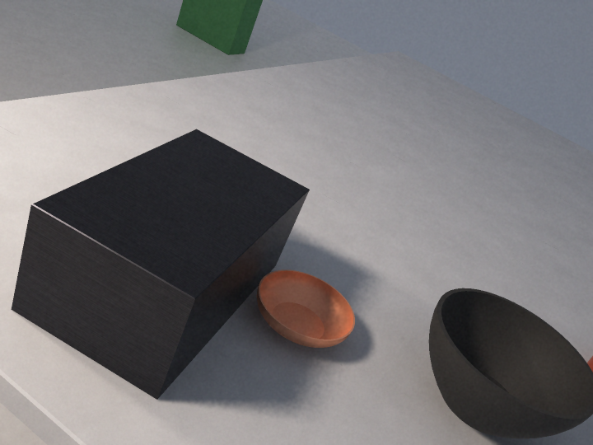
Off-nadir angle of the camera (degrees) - 62 deg
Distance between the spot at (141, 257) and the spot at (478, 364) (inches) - 16 inches
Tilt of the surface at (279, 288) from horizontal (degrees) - 39 deg
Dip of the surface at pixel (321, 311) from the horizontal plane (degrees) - 26 deg
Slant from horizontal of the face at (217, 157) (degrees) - 0 deg
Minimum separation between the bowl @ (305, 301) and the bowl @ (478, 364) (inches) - 3 inches
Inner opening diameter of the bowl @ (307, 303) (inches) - 4 inches
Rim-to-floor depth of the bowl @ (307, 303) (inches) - 1 inch
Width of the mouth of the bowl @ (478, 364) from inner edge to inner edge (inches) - 6 inches
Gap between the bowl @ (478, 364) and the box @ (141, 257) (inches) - 7 inches
